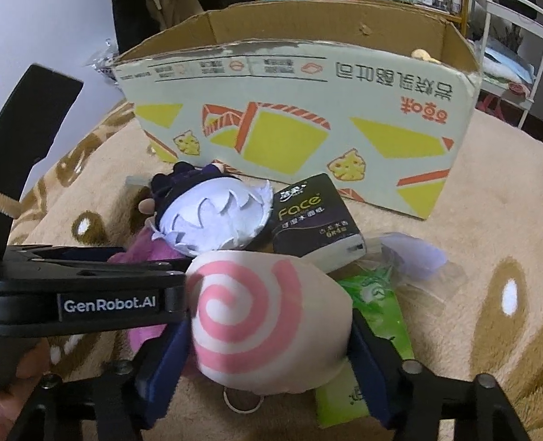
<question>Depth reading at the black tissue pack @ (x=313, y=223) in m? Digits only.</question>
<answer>0.144</answer>
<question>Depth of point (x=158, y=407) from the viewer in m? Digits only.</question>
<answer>0.061</answer>
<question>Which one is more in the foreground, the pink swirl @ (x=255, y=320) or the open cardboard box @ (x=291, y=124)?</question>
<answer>pink swirl</answer>
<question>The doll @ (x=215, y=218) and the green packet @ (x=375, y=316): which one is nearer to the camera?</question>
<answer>green packet</answer>
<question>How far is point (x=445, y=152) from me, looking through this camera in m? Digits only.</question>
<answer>0.125</answer>
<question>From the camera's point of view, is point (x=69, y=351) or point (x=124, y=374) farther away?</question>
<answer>point (x=69, y=351)</answer>
